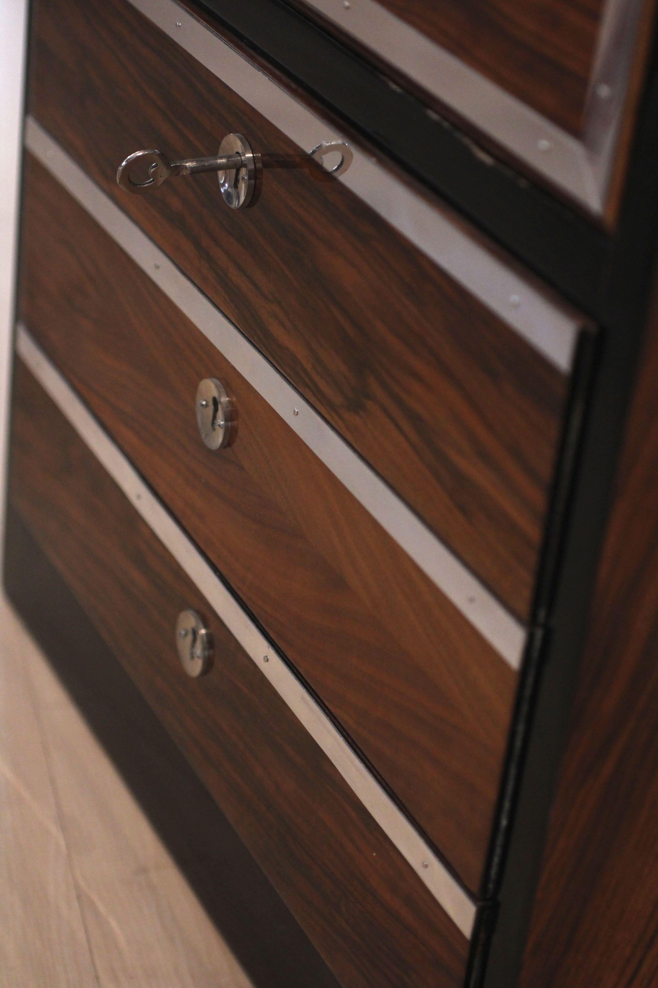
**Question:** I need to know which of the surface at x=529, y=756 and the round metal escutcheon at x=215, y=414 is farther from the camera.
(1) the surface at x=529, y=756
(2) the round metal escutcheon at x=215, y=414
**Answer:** (2)

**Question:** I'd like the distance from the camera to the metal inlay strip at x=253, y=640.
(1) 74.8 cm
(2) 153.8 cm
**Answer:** (1)

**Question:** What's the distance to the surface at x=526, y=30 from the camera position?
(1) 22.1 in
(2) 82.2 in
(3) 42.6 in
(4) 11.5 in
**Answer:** (1)

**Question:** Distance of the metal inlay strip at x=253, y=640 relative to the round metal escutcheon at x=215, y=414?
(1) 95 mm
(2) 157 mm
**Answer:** (1)

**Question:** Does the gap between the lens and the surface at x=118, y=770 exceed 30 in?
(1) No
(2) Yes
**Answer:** (2)

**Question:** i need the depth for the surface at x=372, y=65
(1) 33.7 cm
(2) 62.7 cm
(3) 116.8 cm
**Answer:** (2)

